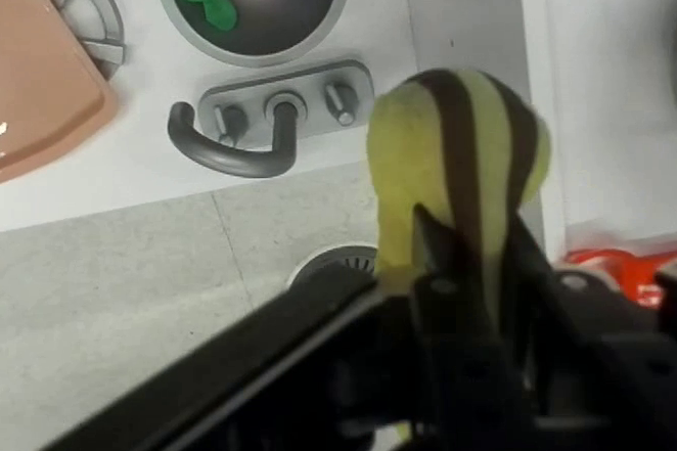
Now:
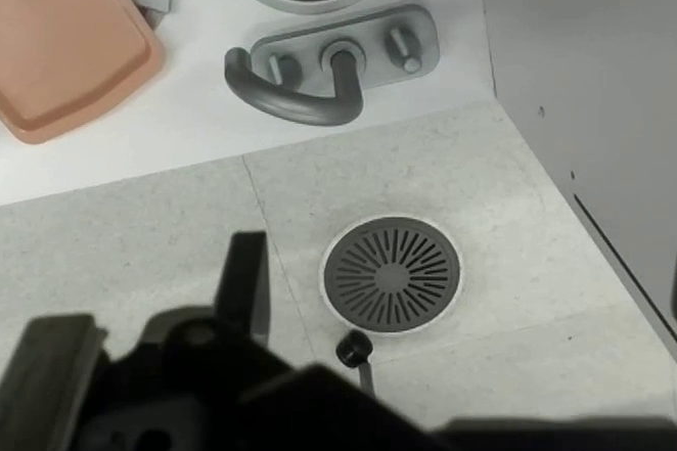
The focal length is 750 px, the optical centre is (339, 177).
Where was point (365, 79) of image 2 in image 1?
[305, 129]
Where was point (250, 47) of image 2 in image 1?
[197, 98]
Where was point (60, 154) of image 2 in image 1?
[21, 192]
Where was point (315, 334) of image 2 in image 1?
hidden
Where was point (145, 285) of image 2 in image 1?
[113, 308]
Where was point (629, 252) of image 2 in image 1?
hidden
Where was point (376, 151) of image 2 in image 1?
[338, 183]
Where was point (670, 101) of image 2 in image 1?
hidden
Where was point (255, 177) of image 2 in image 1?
[221, 205]
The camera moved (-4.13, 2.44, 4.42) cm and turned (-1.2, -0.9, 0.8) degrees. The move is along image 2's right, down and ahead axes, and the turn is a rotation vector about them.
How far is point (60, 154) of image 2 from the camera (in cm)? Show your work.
Match in image 1: (21, 192)
Lens distortion: small
With the camera's turn undone = (21, 192) rotated by (1.2, 0.9, -0.8) degrees = (35, 181)
Shift in y = 181 − 154 = 27 px
Pixels from centre = 181 − 177 = 4 px
Depth = (focal length × move down − pixels from centre × move ahead) ÷ shift = (750 × 2.44 − 4 × 4.42) ÷ 27 = (1830 − 17.68) ÷ 27 = 1812.32 ÷ 27 = 67.1 cm
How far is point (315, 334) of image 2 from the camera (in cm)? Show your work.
Match in image 1: hidden, so can't triangulate
Estimated depth ≈ 131.3 cm
